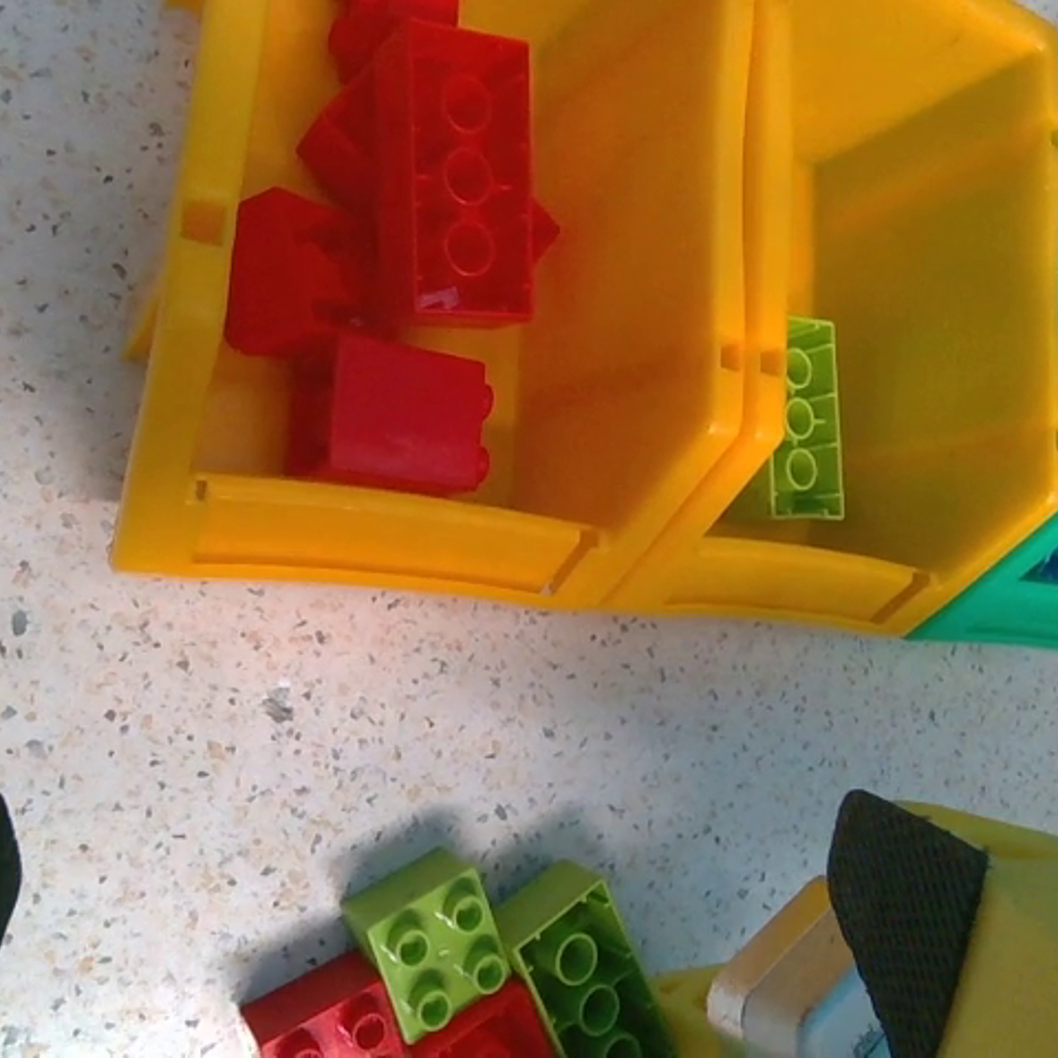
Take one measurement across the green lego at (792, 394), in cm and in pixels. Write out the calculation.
True size ≈ 6.6 cm
Edge pixels: (792, 318), (792, 519)
Apparent size = 519 - 318 = 201 px
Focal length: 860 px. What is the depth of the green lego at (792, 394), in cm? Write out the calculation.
Depth = focal length * true size / apparent size = 860 * 6.6 / 201 = 28.2 cm
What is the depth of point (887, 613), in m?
0.260
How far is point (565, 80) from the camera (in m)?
0.241
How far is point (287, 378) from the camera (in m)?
0.216
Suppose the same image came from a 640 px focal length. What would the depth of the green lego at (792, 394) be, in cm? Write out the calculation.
Depth = focal length * true size / apparent size = 640 * 6.6 / 201 = 21.0 cm
